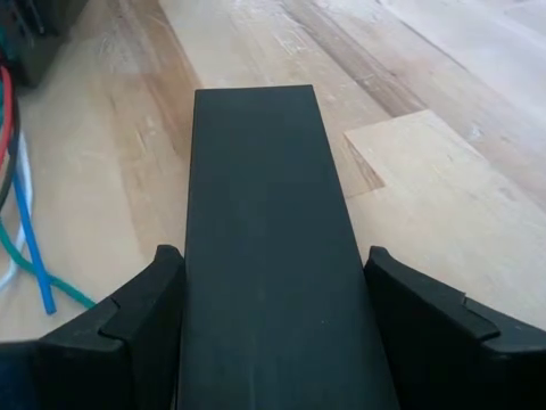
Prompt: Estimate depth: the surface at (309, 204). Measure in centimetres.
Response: In camera coordinates, the surface at (309, 204) has a depth of 10.9 centimetres.

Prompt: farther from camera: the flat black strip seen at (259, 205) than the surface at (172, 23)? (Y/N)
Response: N

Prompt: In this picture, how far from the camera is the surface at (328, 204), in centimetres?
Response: The surface at (328, 204) sits 10.9 centimetres from the camera.

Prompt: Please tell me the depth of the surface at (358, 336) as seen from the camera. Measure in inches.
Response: The distance between the lens and the surface at (358, 336) is 3.3 inches.

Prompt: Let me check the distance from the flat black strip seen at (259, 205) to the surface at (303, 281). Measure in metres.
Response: The direct distance between the flat black strip seen at (259, 205) and the surface at (303, 281) works out to 0.027 metres.

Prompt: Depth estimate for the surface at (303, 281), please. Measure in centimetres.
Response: Measured from the camera, the surface at (303, 281) is 9.3 centimetres away.

